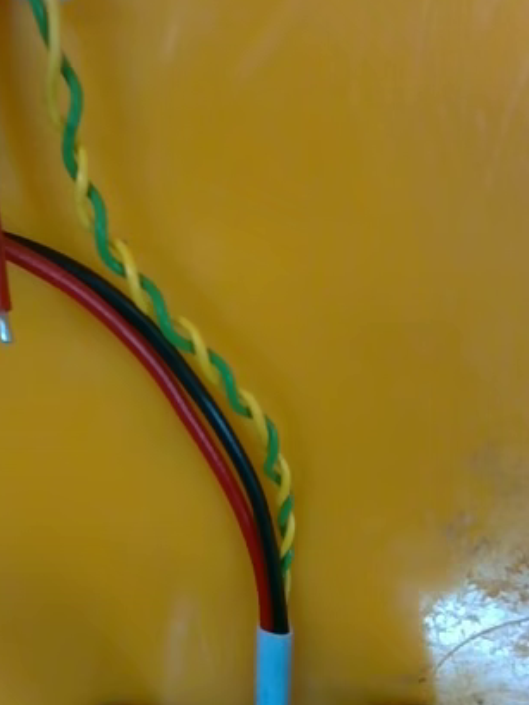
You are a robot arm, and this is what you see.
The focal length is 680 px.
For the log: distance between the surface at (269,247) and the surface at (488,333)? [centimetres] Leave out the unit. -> 2.6
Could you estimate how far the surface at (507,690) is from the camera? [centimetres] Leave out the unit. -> 9.3
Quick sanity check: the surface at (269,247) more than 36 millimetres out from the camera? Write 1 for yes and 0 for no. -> 1
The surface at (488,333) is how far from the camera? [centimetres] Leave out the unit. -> 7.5
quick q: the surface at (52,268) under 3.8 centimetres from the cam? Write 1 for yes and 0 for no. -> 0
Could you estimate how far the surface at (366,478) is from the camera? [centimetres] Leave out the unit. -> 8.1
